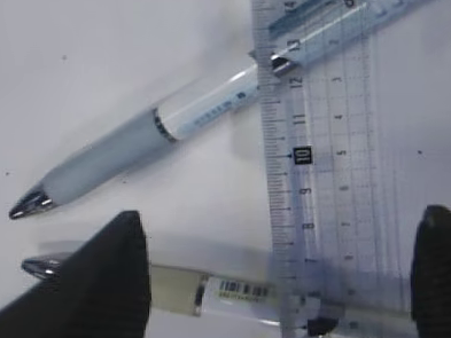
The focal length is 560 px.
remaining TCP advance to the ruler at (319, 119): 45 millimeters.
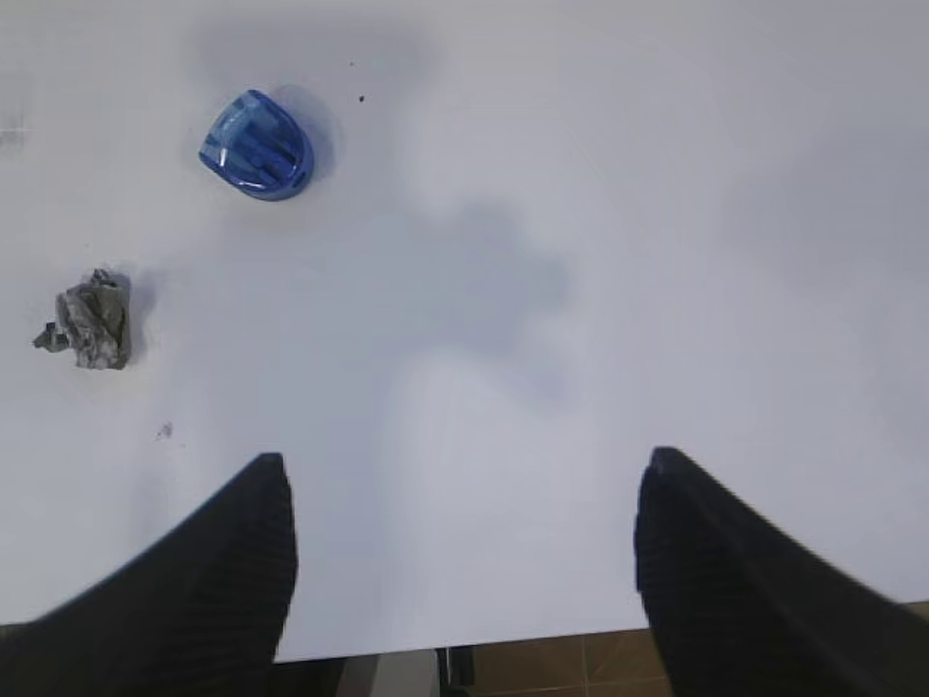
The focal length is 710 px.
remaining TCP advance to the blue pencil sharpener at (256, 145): 187 millimeters.
